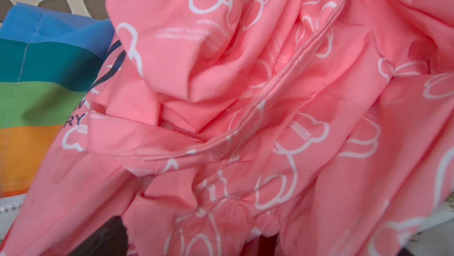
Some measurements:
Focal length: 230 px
Question: Is the target, the cloth @ (48, 53), left or right of where the fingers are?
Answer: left

Question: What's the approach distance from the fingertips to the cloth @ (48, 53), in cm? Round it.
Answer: 12cm

